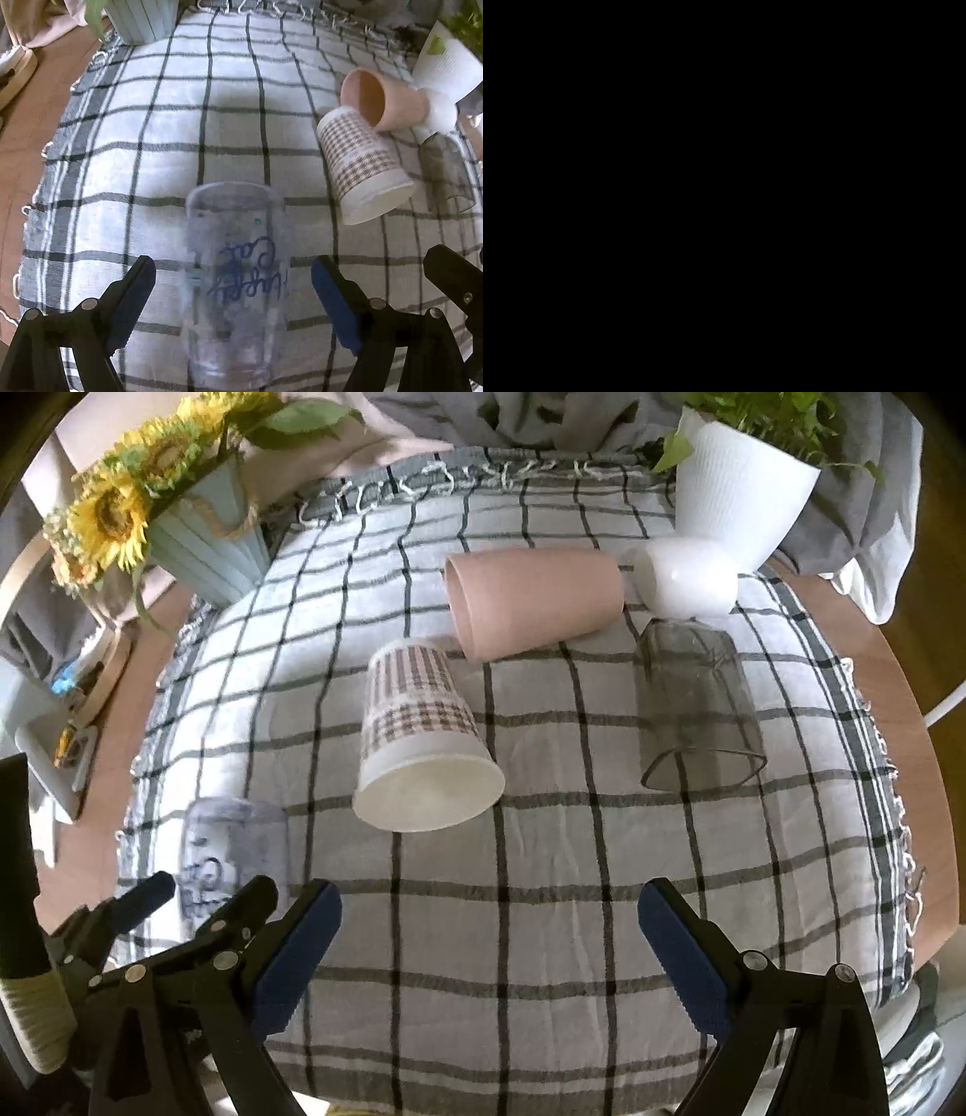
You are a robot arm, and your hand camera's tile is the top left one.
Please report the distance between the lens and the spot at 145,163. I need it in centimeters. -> 19.7 cm
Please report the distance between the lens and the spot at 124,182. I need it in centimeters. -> 18.9 cm
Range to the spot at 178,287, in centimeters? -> 16.3 cm
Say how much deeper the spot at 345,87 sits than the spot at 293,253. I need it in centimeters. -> 5.1 cm
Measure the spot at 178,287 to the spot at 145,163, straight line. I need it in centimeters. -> 11.5 cm
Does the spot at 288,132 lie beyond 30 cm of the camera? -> No
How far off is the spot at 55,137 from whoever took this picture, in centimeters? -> 20.0 cm
